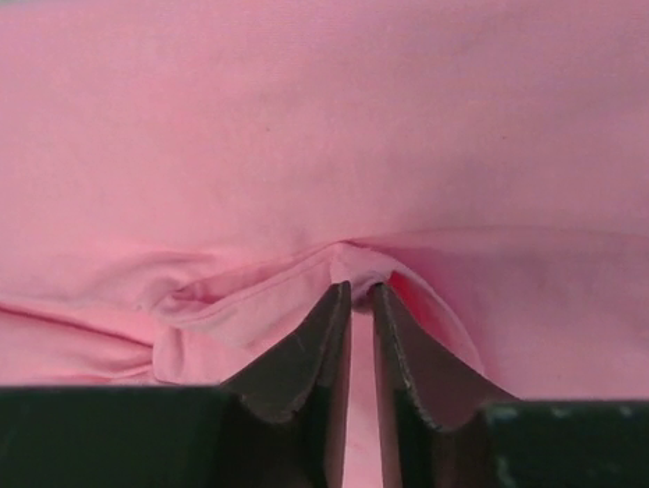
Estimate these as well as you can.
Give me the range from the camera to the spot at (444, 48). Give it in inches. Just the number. 5.0
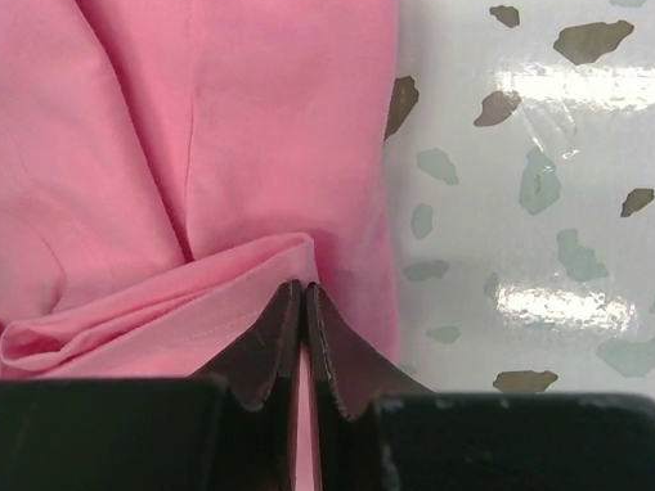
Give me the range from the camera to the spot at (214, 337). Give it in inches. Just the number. 6.7
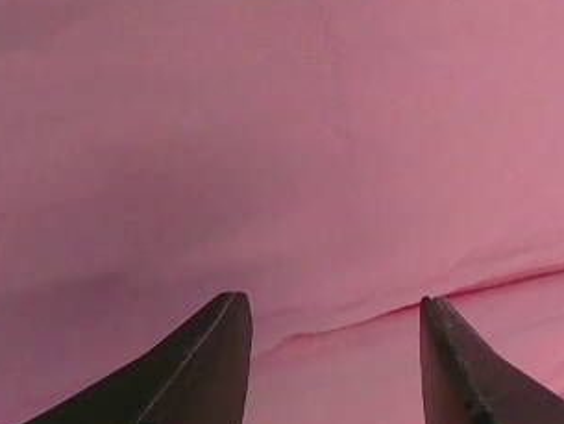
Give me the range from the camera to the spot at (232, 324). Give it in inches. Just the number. 5.1
